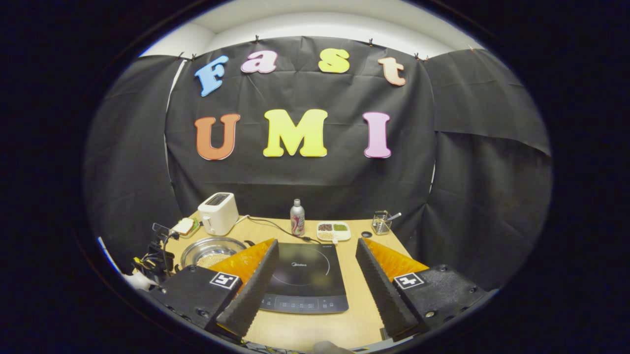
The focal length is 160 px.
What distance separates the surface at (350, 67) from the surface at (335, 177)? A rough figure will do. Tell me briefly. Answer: 86 cm or so.
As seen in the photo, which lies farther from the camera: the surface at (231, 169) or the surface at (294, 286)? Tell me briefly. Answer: The surface at (231, 169) is the more distant one.
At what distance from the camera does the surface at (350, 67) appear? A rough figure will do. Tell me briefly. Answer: Roughly 79 cm from the viewpoint.
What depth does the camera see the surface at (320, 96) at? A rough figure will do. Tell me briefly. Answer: The depth is 83 cm.
